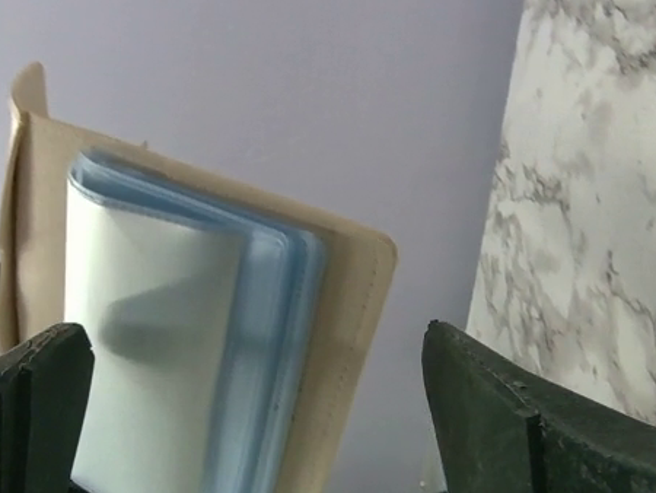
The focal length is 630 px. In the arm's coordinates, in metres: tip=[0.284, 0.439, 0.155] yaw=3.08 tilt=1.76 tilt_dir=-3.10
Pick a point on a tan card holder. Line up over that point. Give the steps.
Tan card holder: at (47, 140)
Going straight down, the gripper lands at: (254, 337)
Error right in the image ≈ 0.040 m, ignoring height (the point only appears left of the landing spot because of the viewpoint)
Error up in the image ≈ -0.014 m, ignoring height (the point only appears above the landing spot because of the viewpoint)
Image right, in the arm's axes = (cos(yaw), sin(yaw)) = (cos(3.08), sin(3.08)) = (-0.998, 0.062)
Image up, in the arm's axes = (-sin(yaw), cos(yaw)) = (-0.062, -0.998)
Move = error right × image right + error up × image up = 0.040 × (-0.998, 0.062) + (-0.014) × (-0.062, -0.998) = (-0.039, 0.016) m
Target = tip + move = (0.284, 0.439) + (-0.039, 0.016) = (0.245, 0.455) m
Distance to move = √((-0.039)² + 0.016²) = 0.042 m
Lined up before moving (within 0.02 m)? 0.042 ≥ 0.02, so no
